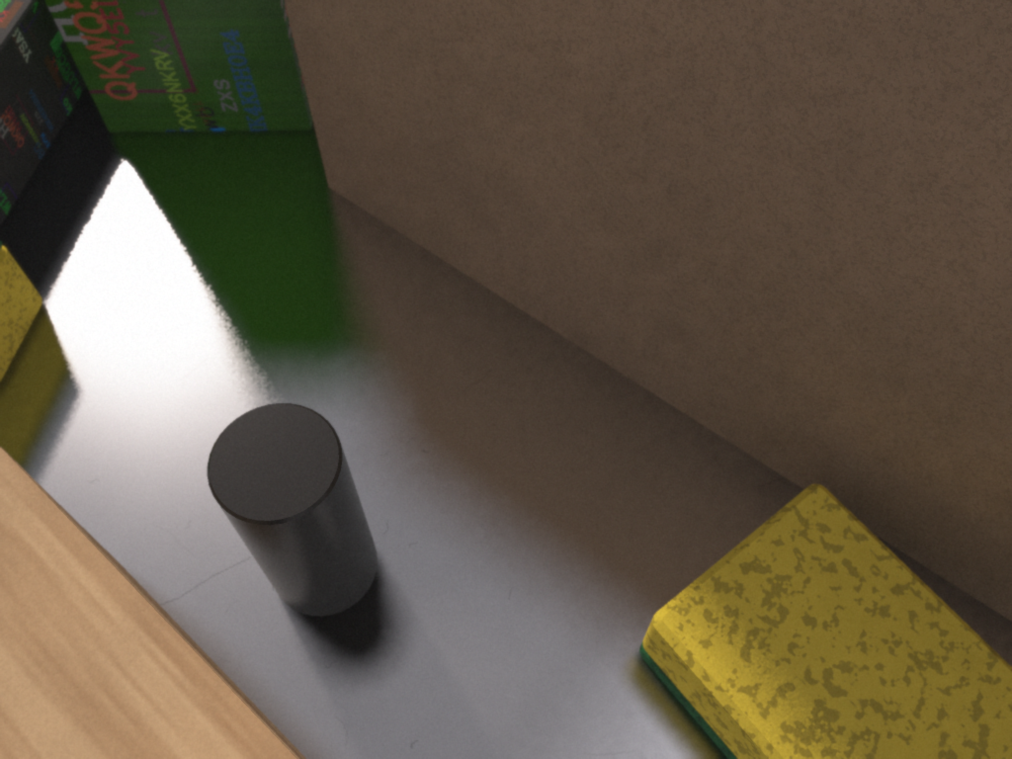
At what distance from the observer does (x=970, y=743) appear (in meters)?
0.212

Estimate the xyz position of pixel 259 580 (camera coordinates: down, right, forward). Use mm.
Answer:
(55, -67, 261)

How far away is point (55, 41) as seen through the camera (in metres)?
0.333

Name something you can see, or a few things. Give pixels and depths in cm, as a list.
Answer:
- cylinder [295, 506]: 20.1 cm

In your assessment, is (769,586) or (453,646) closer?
(769,586)

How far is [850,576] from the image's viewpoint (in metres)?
0.231

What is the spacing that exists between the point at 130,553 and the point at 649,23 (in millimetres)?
192

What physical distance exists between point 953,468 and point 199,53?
25.7 centimetres

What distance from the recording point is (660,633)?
0.226 m

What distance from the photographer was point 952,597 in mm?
258

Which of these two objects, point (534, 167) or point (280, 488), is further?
point (534, 167)

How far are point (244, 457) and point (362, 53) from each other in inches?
4.68

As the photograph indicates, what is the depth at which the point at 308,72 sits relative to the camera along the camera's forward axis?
285 millimetres

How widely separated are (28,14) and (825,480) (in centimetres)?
29.1

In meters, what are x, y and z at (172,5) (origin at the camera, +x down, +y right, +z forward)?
(-0.116, -0.103, 0.298)

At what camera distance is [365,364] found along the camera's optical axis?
11.65 inches

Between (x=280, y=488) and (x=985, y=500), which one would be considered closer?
(x=280, y=488)

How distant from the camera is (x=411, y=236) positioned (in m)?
0.319
